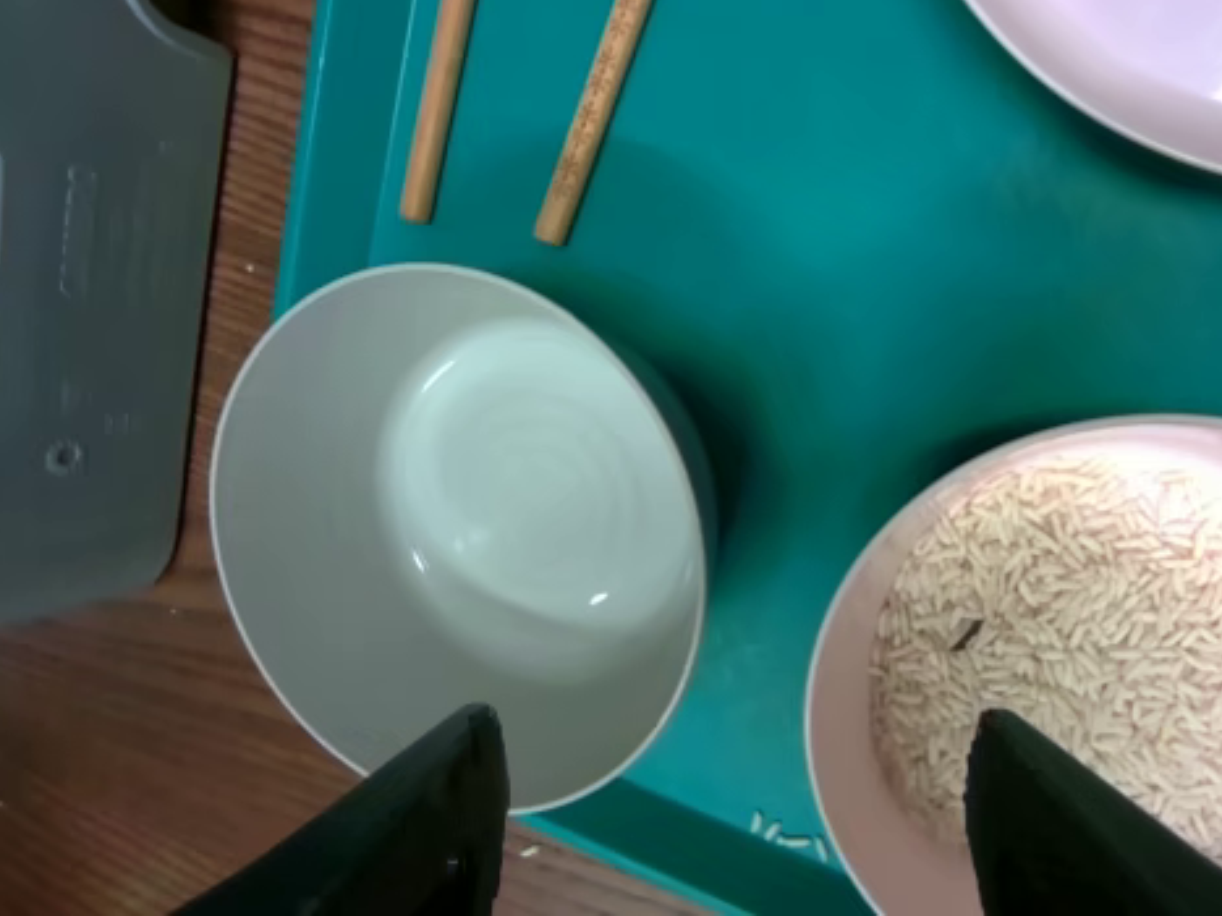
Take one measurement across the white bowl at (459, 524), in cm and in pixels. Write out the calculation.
Physical span ≈ 11.6 cm
Edge pixels: (212, 468), (703, 595)
Span in pixels = √((703 − 212)² + (595 − 468)²) = 507 px
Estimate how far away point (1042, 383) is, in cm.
18.7
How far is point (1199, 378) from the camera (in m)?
0.18
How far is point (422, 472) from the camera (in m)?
0.22
